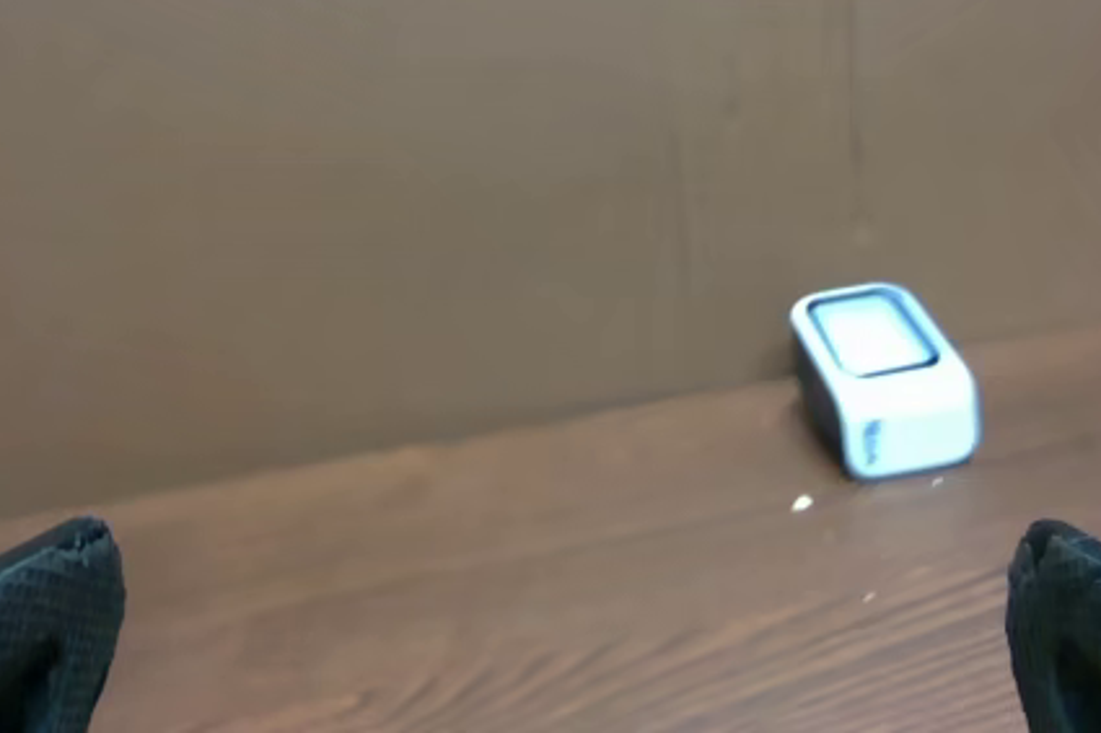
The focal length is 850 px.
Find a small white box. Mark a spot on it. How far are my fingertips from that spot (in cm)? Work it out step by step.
Where the fingertips would meet: pixel (543, 567), depth ~ 9.5 cm
Small white box: pixel (892, 400), depth ~ 54.5 cm
Ahead = object depth - fingertip depth = 54.5 - 9.5 = 45.0 cm
Right of the fingertips ~ 22.2 cm
Down from the fingertips ~ 5.1 cm
Total distance = sqrt(ahead**2 + right**2 + down**2) = sqrt(45.0**2 + 22.2**2 + 5.1**2) = 50.4 cm
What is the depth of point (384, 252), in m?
0.66
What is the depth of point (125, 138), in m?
0.62
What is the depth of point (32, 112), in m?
0.61
